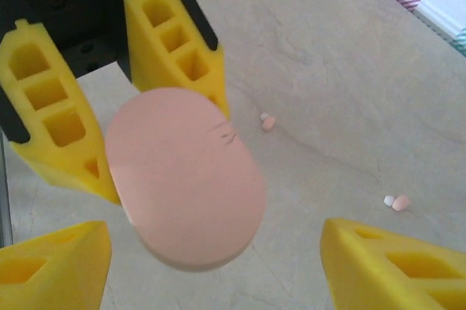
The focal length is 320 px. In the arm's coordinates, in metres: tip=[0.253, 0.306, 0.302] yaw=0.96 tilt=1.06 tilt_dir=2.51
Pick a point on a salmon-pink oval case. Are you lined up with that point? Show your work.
Salmon-pink oval case: pixel (186, 175)
Where the gripper would land if it went straight down: (214, 237)
Gap right in the picture ≈ -0.008 m
Gap up in the picture ≈ 0.013 m
Picture right, in the arm's axes = (cos(yaw), sin(yaw)) = (cos(0.96), sin(0.96)) = (0.574, 0.819)
Picture up, in the arm's axes = (-sin(yaw), cos(yaw)) = (-0.819, 0.574)
Move = gap right × picture right + gap up × picture up = -0.008 × (0.574, 0.819) + 0.013 × (-0.819, 0.574) = (-0.015, 0.001) m
Target = tip + move = (0.253, 0.306) + (-0.015, 0.001) = (0.238, 0.307) m
Distance to move = √((-0.015)² + 0.001²) = 0.015 m
Lined up (within 0.02 m)? 0.015 < 0.02, so yes
